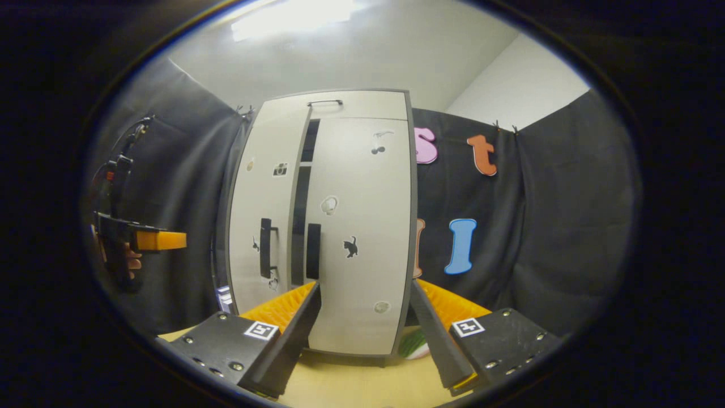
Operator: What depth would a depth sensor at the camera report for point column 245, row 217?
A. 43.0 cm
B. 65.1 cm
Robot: A.
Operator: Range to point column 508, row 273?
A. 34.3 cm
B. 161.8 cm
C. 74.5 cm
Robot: C.
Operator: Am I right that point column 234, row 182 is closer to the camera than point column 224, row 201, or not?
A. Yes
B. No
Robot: A.
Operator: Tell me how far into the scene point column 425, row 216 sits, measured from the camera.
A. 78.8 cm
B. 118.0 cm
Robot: A.
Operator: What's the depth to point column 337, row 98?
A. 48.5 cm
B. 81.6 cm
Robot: A.
